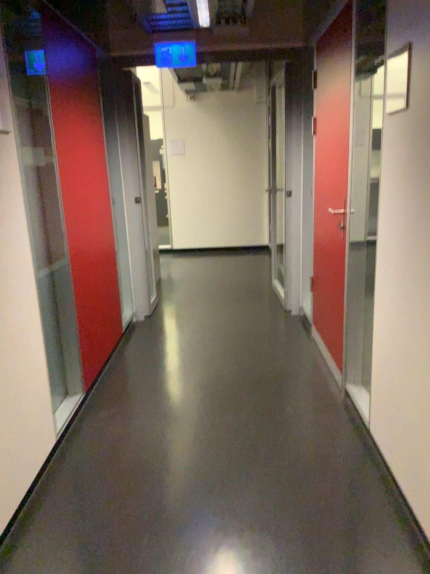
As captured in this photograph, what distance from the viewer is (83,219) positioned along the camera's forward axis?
9.46 ft

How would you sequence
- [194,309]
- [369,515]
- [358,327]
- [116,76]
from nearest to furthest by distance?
[369,515] < [358,327] < [116,76] < [194,309]

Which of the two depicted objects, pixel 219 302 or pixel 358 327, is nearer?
pixel 358 327

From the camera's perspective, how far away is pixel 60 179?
2555mm

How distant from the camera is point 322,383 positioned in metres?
2.92

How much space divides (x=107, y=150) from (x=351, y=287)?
233 cm

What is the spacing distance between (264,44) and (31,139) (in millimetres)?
2201

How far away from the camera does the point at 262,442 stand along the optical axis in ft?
7.70

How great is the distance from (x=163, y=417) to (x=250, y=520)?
0.89 m

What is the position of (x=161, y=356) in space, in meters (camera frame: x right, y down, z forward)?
(-0.38, 0.55, 3.45)

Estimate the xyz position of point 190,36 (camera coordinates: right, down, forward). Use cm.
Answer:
(-18, -189, 369)

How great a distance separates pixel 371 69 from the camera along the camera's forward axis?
2.26 m

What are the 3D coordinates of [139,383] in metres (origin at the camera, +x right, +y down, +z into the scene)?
(-0.48, 0.65, 3.03)

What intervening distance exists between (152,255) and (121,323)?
1.17m

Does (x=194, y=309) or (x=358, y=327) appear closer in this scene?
(x=358, y=327)

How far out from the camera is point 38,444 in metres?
2.08

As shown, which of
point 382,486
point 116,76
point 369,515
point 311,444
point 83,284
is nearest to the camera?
point 369,515

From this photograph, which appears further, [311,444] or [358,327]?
[358,327]

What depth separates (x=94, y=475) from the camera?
7.01 feet

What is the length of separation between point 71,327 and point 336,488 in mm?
1586

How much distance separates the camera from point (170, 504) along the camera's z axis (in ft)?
6.34

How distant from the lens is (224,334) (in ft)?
12.7

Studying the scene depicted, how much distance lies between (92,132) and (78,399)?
1.65m
